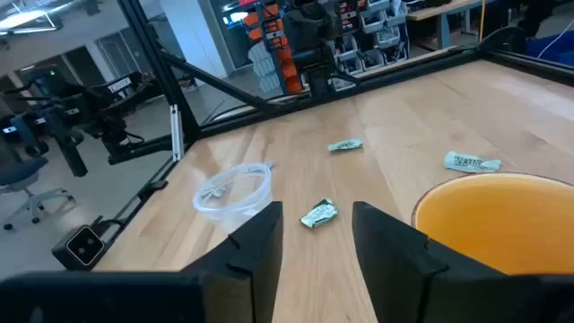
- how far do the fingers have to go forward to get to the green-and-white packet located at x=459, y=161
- 23.2 cm.
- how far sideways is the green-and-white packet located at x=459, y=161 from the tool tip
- 19.6 cm to the right.
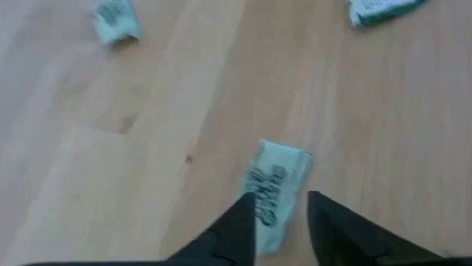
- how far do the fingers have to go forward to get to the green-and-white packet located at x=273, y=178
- 3.2 cm.
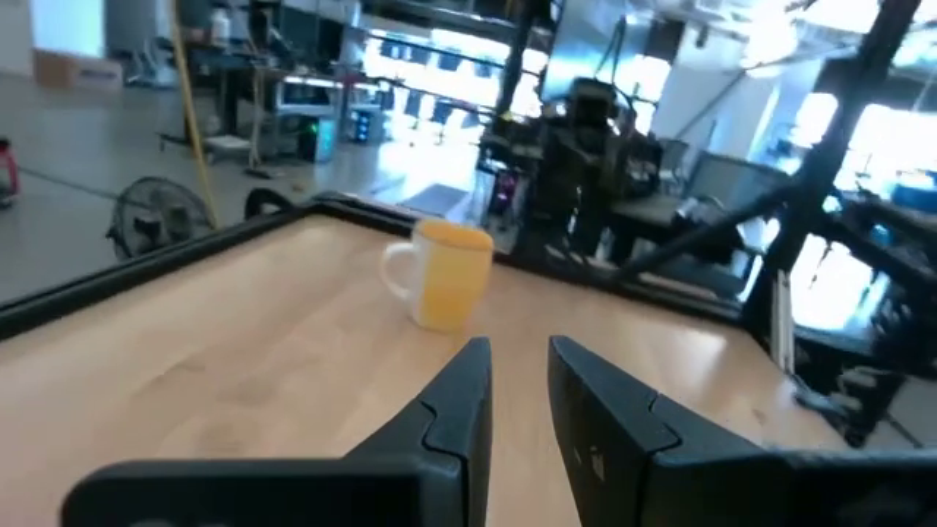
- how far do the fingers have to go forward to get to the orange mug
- 34.9 cm.
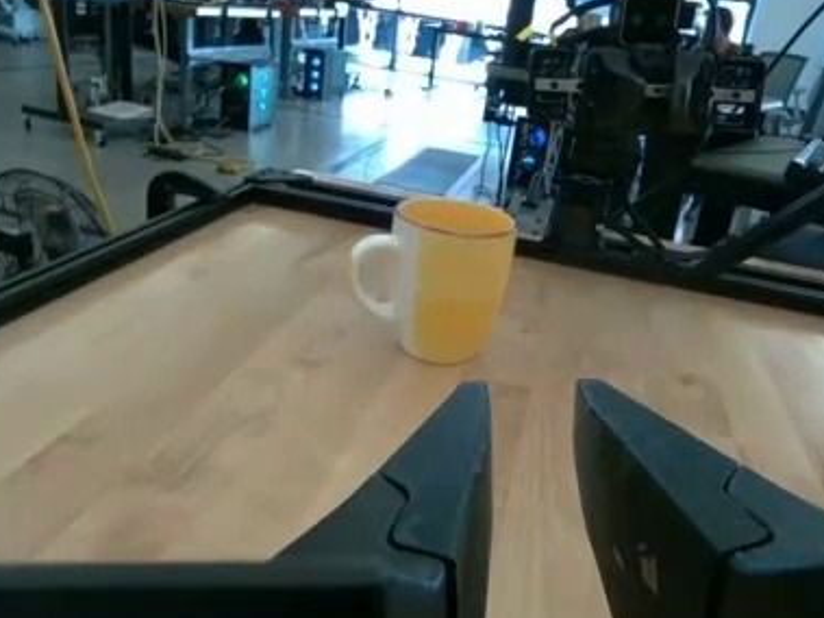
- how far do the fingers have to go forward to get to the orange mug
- 34.4 cm.
